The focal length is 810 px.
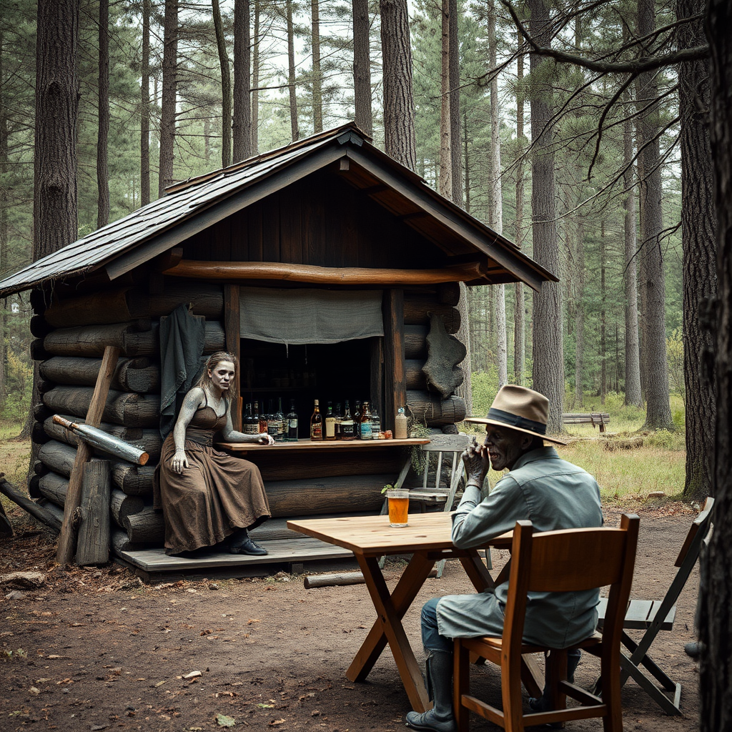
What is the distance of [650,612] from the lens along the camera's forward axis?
443cm

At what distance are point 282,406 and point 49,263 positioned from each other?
133 inches

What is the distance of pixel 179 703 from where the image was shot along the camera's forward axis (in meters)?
4.32

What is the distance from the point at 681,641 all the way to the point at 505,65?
13.3 ft

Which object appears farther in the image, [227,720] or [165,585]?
[165,585]

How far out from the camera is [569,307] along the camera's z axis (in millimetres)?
31969

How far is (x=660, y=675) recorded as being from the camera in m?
4.40

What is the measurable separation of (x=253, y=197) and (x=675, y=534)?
573 cm

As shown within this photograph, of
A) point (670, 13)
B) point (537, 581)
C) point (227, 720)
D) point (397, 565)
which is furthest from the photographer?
point (670, 13)

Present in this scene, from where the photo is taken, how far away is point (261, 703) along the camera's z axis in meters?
4.33

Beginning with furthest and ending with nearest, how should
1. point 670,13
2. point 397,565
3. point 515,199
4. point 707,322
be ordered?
point 515,199
point 670,13
point 397,565
point 707,322

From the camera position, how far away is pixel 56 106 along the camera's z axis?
11.1 metres

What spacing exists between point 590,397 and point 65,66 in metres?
27.1

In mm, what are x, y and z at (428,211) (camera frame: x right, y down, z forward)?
(594, -1470, 7699)

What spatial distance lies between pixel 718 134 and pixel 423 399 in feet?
21.3

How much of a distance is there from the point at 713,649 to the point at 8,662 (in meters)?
4.40

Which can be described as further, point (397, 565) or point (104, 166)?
point (104, 166)

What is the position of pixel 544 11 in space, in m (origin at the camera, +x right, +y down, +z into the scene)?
(3.74, -7.44, 17.00)

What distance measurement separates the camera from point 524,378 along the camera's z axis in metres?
26.4

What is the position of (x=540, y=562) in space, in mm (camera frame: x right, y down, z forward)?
(697, 786, 3234)

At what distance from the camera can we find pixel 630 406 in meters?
26.2

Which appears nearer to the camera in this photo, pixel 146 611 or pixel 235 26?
pixel 146 611

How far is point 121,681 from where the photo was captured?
4.67m
